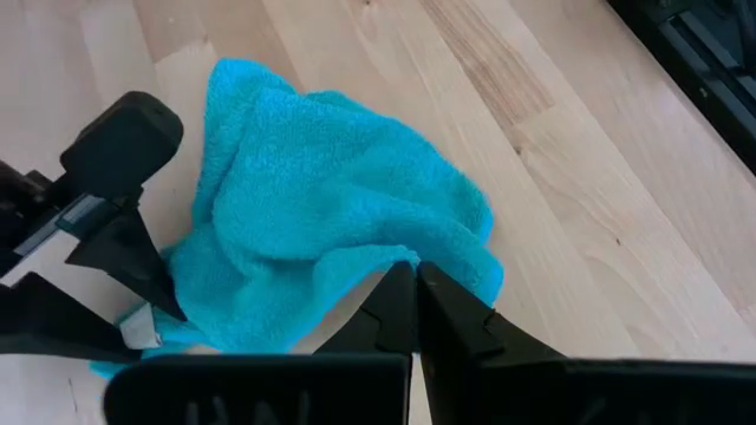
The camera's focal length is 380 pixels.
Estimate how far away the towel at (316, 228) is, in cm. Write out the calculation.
Real size ≈ 18.4 cm
Edges: (195, 200), (502, 272)
Size in pixels = √((502 − 195)² + (272 − 200)²) = 315 px
Depth = focal length × real size / size in pixels = 380 × 18.4 / 315 = 22.2 cm
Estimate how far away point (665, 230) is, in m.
0.194
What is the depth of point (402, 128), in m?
0.220
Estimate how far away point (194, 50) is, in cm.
28.2
